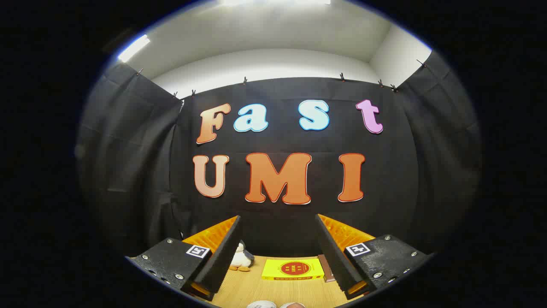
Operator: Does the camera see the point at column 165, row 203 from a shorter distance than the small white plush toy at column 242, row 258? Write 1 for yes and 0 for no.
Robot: 0
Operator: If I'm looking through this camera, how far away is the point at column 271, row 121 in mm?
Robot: 817
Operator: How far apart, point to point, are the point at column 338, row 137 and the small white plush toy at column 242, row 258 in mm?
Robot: 848
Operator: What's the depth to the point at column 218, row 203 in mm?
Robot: 780
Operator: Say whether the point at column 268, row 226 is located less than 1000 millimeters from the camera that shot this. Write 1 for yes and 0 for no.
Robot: 1
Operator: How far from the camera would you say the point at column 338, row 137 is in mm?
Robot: 722
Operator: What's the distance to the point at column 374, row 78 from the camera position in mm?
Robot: 829
